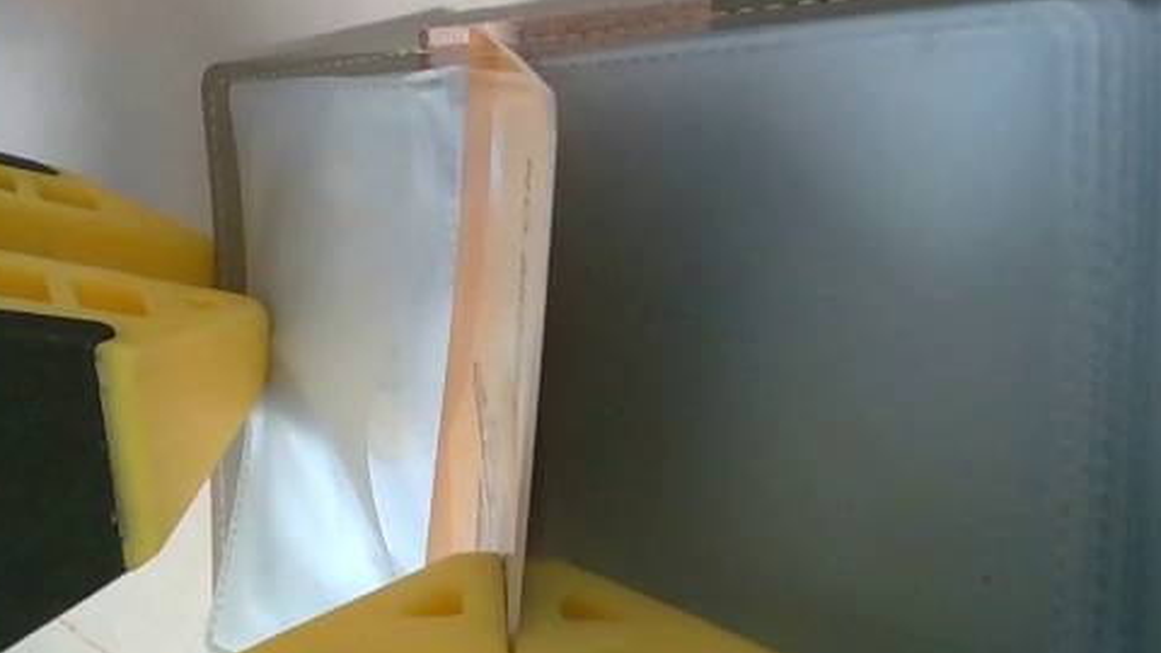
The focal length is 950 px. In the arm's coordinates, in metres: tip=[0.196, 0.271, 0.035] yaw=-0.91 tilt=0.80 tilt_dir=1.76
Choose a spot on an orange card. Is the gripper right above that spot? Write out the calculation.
Orange card: pixel (489, 339)
Going straight down, the gripper lands at: (657, 532)
Offset right in the picture: about -0.017 m
Offset up in the picture: about 0.022 m
Picture right, in the arm's axes = (cos(yaw), sin(yaw)) = (cos(-0.91), sin(-0.91)) = (0.614, -0.790)
Picture up, in the arm's axes = (-sin(yaw), cos(yaw)) = (0.790, 0.614)
Move = offset right * picture right + offset up * picture up = -0.017 * (0.614, -0.790) + 0.022 * (0.790, 0.614) = (0.007, 0.027) m
Goal = tip + move = (0.196, 0.271) + (0.007, 0.027) = (0.203, 0.298) m
Length of the move = sqrt(0.007^2 + 0.027^2) = 0.028 m
Lined up (within 0.02 m)? 0.028 >= 0.02, so no
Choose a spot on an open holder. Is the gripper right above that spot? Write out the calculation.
Open holder: pixel (823, 412)
Going straight down, the gripper lands at: (657, 532)
Offset right in the picture: about 0.020 m
Offset up in the picture: about 0.019 m
Picture right, in the arm's axes = (cos(yaw), sin(yaw)) = (cos(-0.91), sin(-0.91)) = (0.614, -0.790)
Picture up, in the arm's axes = (-sin(yaw), cos(yaw)) = (0.790, 0.614)
Move = offset right * picture right + offset up * picture up = 0.020 * (0.614, -0.790) + 0.019 * (0.790, 0.614) = (0.027, -0.004) m
Goal = tip + move = (0.196, 0.271) + (0.027, -0.004) = (0.223, 0.267) m
Length of the move = sqrt(0.027^2 + (-0.004)^2) = 0.027 m
Lined up (within 0.02 m)? 0.027 >= 0.02, so no
